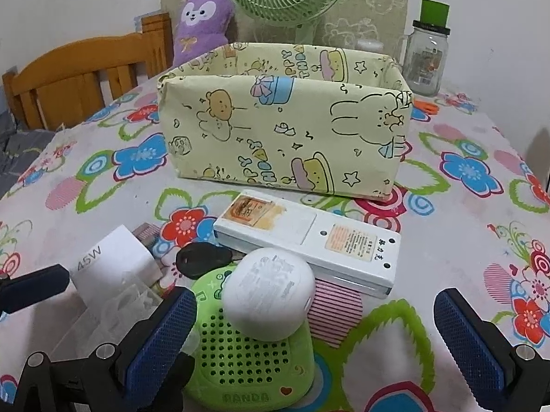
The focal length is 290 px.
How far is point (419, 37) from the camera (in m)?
0.425
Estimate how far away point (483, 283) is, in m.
0.182
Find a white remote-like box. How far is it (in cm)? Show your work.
Location: (346, 251)
Opposite edges: (223, 213), (395, 267)
Size in pixels = sqrt((395 - 223)^2 + (267 - 213)^2) = 180 px
Real size ≈ 11.8 cm
Depth = focal length * real size / size in pixels = 290 * 11.8 / 180 = 19.0 cm
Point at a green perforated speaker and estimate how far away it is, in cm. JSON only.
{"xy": [240, 374], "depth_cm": 12.7}
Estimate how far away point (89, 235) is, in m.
0.190
